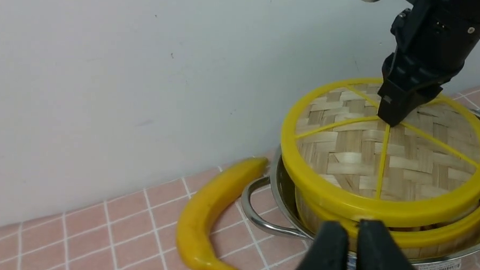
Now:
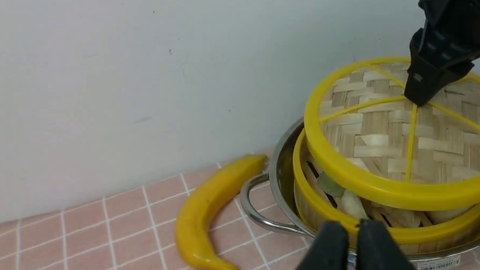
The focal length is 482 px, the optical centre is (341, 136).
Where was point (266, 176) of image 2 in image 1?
[267, 180]
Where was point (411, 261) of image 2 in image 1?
[413, 263]
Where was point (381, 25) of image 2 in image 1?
[382, 29]
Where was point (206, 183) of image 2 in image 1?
[207, 187]
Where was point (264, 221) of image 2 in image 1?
[265, 224]
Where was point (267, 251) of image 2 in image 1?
[268, 255]
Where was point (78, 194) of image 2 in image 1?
[80, 197]
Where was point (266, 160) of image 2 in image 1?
[268, 163]
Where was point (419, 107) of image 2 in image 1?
moved
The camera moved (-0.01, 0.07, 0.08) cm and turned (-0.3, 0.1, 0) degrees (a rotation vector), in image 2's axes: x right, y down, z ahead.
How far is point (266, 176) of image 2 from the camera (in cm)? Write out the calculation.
Same point in image 1: (267, 180)
Lens distortion: small
Without the rotation = (267, 180) rotated by (0.3, -0.1, 0) degrees = (266, 177)
Parallax in y = 177 - 176 = 1 px, too small to triangulate
Estimated depth ≈ 51.7 cm
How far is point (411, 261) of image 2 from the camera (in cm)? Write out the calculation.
Same point in image 1: (413, 263)
Lens distortion: small
Without the rotation = (413, 263) rotated by (0.3, -0.1, 0) degrees = (412, 260)
Parallax in x = 412 - 411 = 1 px, too small to triangulate
Estimated depth ≈ 40.8 cm
